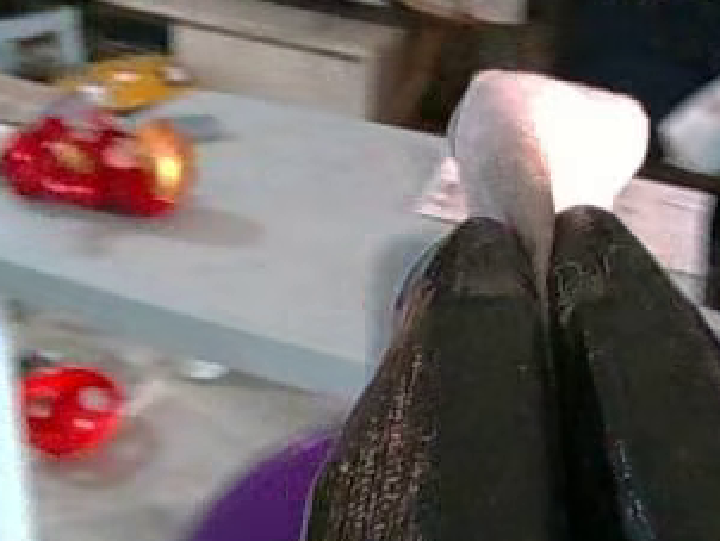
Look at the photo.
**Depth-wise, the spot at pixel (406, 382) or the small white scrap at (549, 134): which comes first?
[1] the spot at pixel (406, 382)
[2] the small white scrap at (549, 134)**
1

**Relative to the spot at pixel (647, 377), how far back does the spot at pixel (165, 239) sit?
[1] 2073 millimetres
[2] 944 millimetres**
2

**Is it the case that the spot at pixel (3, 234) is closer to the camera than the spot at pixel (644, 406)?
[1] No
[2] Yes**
1

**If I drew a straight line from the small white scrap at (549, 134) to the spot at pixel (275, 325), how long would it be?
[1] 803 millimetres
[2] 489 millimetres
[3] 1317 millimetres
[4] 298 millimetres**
1

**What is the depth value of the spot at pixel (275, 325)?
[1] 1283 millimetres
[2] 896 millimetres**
2

